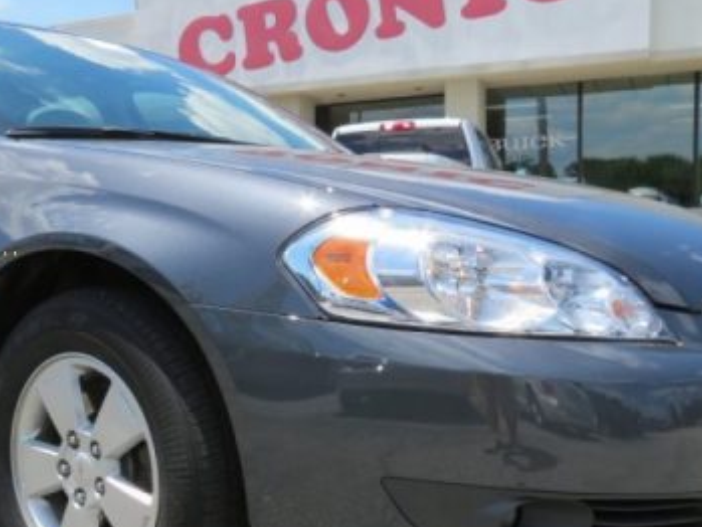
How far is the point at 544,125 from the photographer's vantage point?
58.4ft

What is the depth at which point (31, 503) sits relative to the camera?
7.08ft

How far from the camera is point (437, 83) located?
17162 mm

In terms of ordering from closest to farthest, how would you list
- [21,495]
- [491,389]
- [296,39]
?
[491,389]
[21,495]
[296,39]

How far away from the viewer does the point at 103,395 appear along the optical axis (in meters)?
2.08

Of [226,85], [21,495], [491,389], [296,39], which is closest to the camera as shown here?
[491,389]

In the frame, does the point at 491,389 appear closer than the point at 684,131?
Yes

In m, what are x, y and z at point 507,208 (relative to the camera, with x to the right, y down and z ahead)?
(0.31, -0.11, 1.99)

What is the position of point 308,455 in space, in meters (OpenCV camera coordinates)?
(-0.08, 0.35, 1.75)

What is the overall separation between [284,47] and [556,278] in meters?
15.7

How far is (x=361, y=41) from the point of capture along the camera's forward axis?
16.6 m

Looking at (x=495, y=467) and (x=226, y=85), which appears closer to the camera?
(x=495, y=467)

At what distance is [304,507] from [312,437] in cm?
14

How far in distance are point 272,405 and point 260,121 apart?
1.64 meters

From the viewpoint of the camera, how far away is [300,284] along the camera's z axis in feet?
5.86

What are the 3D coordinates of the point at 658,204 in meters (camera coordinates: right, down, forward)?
(0.75, -0.14, 2.52)

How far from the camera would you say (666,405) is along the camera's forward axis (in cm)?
172

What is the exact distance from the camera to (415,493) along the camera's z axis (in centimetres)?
171

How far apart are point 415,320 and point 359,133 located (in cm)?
709

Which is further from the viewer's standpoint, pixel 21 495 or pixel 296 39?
pixel 296 39

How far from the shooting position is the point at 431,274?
1.77 metres

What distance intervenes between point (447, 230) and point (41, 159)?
0.99 metres

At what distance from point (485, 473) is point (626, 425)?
0.82 ft
